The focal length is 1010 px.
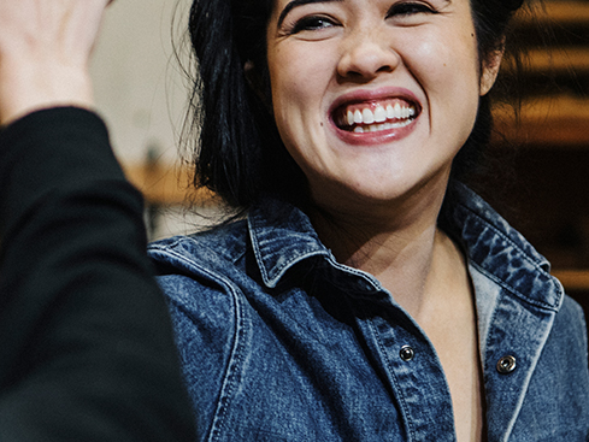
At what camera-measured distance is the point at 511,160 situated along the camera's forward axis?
164 centimetres

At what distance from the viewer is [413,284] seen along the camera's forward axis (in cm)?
139

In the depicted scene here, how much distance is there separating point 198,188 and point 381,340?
0.40 meters

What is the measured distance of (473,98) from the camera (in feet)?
4.39

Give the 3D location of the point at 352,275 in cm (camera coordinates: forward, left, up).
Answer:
(124, -7, -7)

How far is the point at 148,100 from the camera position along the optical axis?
359cm

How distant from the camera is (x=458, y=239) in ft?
4.95

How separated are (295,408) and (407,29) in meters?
0.49

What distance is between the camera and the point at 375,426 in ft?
3.99

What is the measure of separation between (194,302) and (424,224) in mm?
358

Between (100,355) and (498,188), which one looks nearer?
(100,355)

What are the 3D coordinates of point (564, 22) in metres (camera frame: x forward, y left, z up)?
(3.25, -0.83, 0.62)

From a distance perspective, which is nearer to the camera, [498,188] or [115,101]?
[498,188]

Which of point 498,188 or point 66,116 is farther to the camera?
point 498,188

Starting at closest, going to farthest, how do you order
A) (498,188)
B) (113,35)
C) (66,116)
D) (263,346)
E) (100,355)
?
(100,355) → (66,116) → (263,346) → (498,188) → (113,35)

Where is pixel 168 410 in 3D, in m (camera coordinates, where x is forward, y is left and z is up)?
(0.52, 0.07, -0.10)

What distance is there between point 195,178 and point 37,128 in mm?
878

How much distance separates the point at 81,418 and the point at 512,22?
1177 millimetres

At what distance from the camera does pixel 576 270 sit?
333 centimetres

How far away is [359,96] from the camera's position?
4.10ft

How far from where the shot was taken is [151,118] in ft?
11.8

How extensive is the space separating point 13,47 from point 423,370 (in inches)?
30.5

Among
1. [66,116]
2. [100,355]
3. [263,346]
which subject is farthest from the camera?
[263,346]
